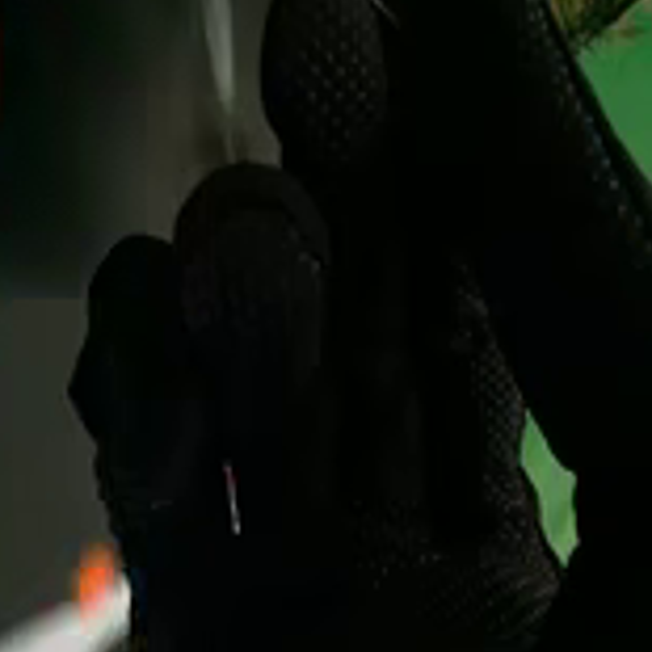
please estimate depth for the surface at column 27, row 540
[mm] Roughly is fine. Digits only.
=> 154
What's the z-distance of the surface at column 10, row 246 from the camera? [mm] Roughly is fine. Digits only.
=> 108
Need depth of the surface at column 27, row 527 from the camera. [mm] Roughly is fine. Digits only.
=> 151
